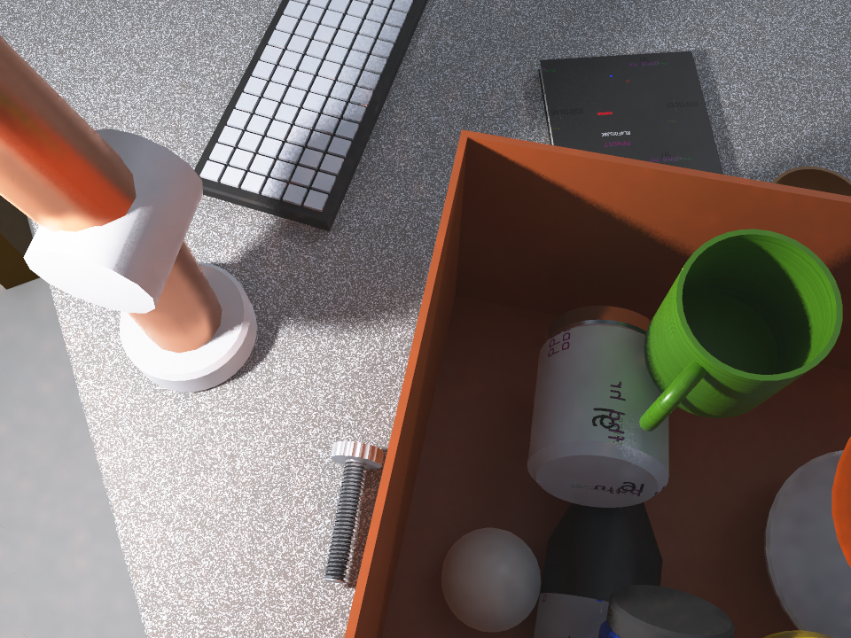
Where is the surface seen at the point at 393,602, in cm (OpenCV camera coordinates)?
(-2.3, 19.9, 56.9)

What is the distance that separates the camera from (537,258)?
1.888 feet

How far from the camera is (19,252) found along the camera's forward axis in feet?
4.153

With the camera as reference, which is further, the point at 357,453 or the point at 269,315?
the point at 269,315

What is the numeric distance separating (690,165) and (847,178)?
0.420ft

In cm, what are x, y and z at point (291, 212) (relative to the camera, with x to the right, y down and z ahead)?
(-11.3, -9.0, 68.1)

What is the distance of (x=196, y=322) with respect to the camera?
1.896 feet

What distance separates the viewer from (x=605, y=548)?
510 mm

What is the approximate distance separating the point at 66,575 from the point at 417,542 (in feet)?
2.603

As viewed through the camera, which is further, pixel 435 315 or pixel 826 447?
pixel 826 447

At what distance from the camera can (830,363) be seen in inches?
24.91

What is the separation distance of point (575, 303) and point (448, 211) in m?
0.218

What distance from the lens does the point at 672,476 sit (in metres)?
0.603

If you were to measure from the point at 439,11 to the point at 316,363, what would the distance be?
0.377m

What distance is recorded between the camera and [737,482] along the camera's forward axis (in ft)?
1.974

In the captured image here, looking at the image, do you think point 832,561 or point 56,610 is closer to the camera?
point 832,561

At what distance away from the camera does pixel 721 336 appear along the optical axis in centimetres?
49.8
